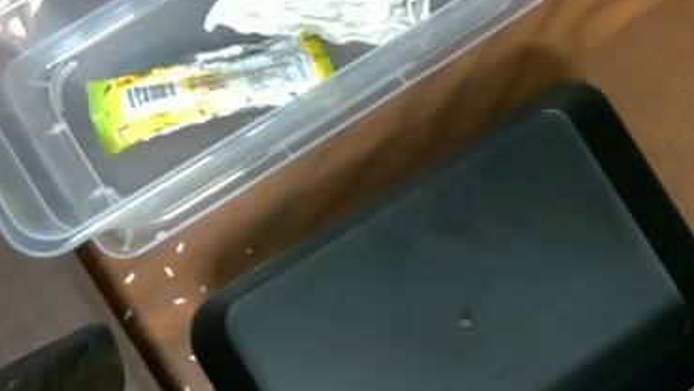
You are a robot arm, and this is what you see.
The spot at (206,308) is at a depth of 36.4 centimeters.
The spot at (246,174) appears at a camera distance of 37.9 centimeters.
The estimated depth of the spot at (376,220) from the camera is 37.7 centimeters.
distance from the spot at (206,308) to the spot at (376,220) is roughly 11.0 centimeters
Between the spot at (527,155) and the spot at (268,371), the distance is 20.4 centimeters.
